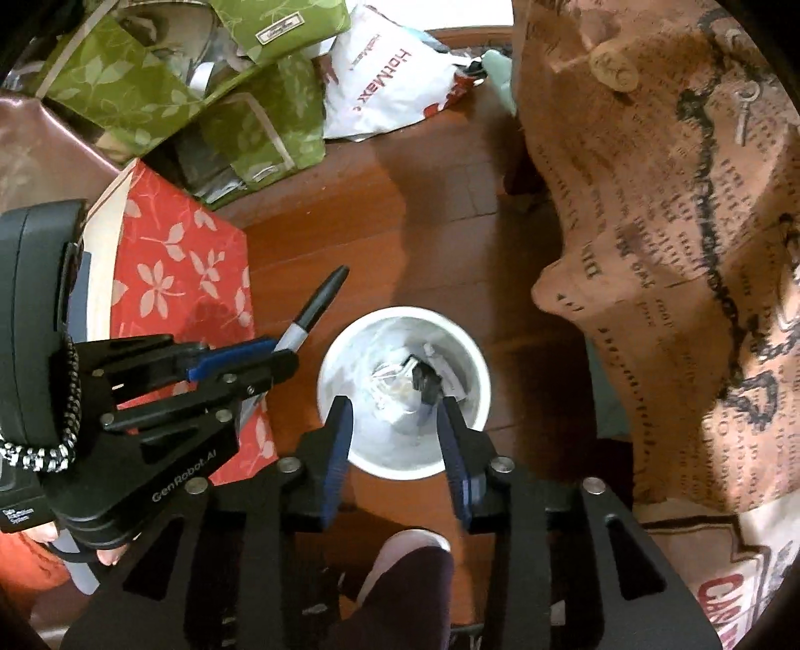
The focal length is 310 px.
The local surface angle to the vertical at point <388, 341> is 7 degrees.
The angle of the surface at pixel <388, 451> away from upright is 2 degrees.
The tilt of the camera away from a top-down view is 14 degrees.
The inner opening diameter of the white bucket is 170 mm.
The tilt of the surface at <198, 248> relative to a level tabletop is 90 degrees.
